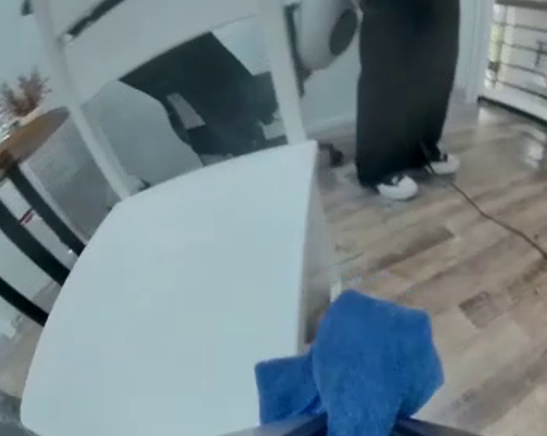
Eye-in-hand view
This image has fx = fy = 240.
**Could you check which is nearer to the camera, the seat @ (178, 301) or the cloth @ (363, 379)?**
The cloth.

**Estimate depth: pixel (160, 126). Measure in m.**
About 1.554 m.

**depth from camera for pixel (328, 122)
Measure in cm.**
About 170.4 cm.

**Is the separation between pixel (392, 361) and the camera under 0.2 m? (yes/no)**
Yes.

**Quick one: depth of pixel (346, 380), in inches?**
About 3.1 in.

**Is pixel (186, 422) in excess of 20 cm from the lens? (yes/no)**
No.

